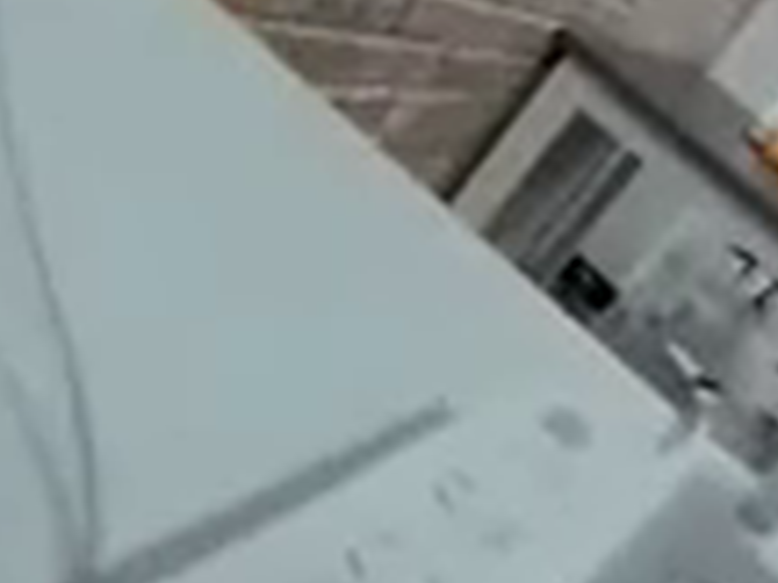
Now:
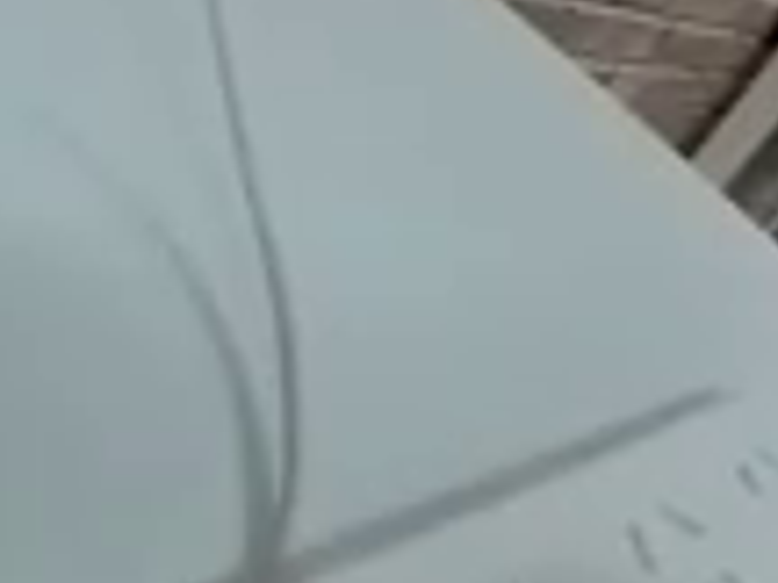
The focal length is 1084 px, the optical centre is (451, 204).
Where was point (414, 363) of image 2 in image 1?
[184, 411]
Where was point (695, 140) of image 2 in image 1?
[471, 161]
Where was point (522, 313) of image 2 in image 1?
[280, 360]
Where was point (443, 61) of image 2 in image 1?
[215, 124]
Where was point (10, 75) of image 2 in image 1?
out of view
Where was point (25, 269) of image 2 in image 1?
out of view
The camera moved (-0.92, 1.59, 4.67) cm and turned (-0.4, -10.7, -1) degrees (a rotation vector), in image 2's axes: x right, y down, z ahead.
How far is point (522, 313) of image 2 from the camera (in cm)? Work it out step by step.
Match in image 1: (280, 360)
Lens distortion: small
Corrected for the turn = (280, 360) rotated by (0.4, 10.7, 1) degrees = (481, 349)
Disparity in x = 481 - 522 = -41 px
Pixels from centre = 481 - 451 = 30 px
Depth = (focal length * move right - pixels from centre * move ahead) / disparity = (1084 * (-0.92) - 30 * 4.67) / (-41) = (-997.28 - 140.1) / (-41) = -1137.38 / (-41) = 27.7 cm
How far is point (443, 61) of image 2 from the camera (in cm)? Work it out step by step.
Match in image 1: (215, 124)
Lens distortion: small
Corrected for the turn = (215, 124) rotated by (0.4, 10.7, 1) degrees = (422, 116)
Disparity in y = 116 - 61 = 55 px
Pixels from centre = 116 - 204 = -88 px
Depth = (focal length * move down - pixels from centre * move ahead) / disparity = (1084 * 1.59 - (-88) * 4.67) / 55 = (1723.56 - (-410.96)) / 55 = 2134.52 / 55 = 38.8 cm
